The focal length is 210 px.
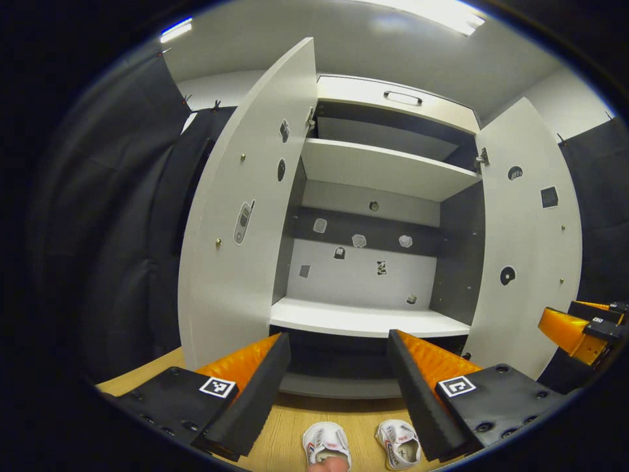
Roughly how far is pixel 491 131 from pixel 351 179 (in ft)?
1.506

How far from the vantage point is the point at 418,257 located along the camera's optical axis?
629 millimetres

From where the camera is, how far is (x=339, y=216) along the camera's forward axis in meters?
0.669

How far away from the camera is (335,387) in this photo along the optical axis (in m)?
0.358

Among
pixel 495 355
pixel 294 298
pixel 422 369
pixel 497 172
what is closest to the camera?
pixel 422 369

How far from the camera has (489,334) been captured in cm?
27.8

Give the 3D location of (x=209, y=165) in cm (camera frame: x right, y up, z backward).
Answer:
(-9.5, 7.0, -16.0)

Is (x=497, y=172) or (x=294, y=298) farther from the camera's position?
(x=294, y=298)

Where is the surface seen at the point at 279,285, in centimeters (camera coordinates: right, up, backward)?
(-10.1, -15.6, -56.9)

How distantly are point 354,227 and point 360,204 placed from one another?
0.286 ft

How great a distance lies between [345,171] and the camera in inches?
22.86

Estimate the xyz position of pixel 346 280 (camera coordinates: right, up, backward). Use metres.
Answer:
(0.100, -0.163, -0.649)

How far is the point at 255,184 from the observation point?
0.255 metres

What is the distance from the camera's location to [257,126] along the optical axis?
0.701ft

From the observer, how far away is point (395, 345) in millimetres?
109

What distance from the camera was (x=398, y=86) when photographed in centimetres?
45.3

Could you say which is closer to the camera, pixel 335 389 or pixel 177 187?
pixel 335 389

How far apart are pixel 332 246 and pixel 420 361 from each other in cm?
58.3

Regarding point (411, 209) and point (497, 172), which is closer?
point (497, 172)

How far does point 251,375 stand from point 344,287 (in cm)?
59.2

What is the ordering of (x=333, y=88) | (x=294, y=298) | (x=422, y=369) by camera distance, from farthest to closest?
(x=294, y=298) > (x=333, y=88) > (x=422, y=369)

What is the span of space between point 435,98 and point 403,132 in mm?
184

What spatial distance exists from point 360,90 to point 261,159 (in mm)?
458
